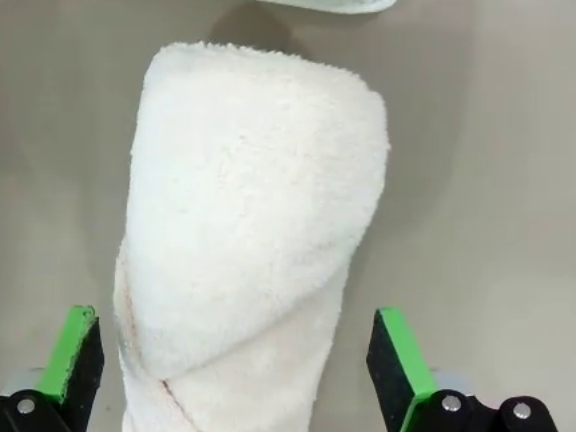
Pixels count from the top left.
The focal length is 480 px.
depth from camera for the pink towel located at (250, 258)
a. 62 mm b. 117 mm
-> b
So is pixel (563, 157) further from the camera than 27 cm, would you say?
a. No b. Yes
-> a
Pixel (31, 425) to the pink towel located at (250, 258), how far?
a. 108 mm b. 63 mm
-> b
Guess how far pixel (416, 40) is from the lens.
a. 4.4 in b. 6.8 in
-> b
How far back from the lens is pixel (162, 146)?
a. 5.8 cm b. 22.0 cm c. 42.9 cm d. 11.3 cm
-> d
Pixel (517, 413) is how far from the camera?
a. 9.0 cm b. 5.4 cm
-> a
